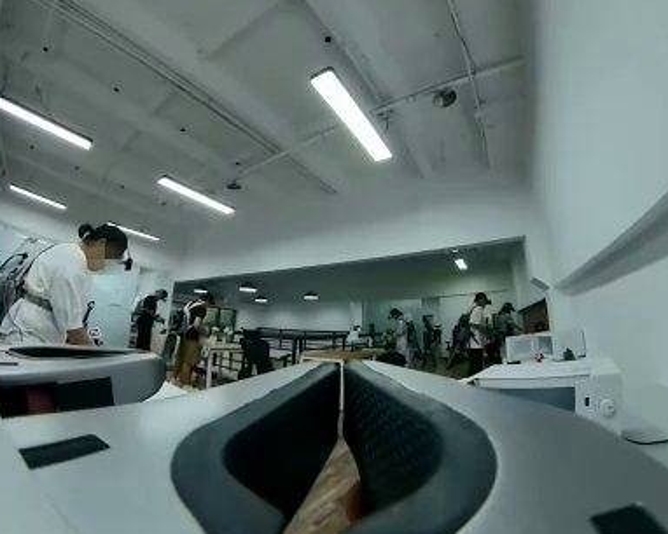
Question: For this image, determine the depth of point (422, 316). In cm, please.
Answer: I'd say 515.7 cm.

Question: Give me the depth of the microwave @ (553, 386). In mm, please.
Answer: Roughly 567 mm.

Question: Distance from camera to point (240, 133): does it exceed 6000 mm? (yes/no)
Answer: no

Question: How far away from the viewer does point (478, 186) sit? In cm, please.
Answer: 300.3 cm or so.

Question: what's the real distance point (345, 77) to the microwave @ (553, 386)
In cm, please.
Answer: Roughly 265.6 cm.

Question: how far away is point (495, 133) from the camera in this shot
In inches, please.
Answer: Roughly 90.7 in from the viewpoint.

